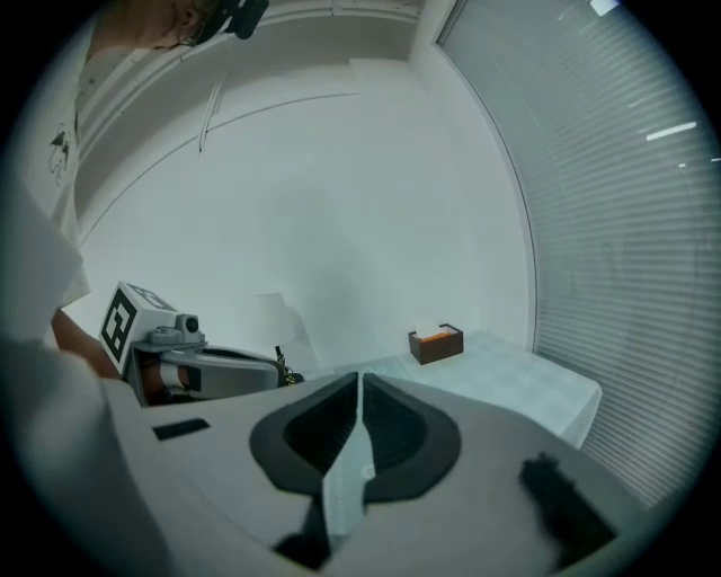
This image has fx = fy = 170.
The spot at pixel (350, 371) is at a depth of 67.7 centimeters.
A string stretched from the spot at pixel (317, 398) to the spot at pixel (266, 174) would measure 90.5 centimeters.
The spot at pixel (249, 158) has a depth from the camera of 62.1 centimeters.
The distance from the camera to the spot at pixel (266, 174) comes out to 63.9 centimeters.
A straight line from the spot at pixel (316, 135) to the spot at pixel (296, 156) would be 15.1 centimeters long.
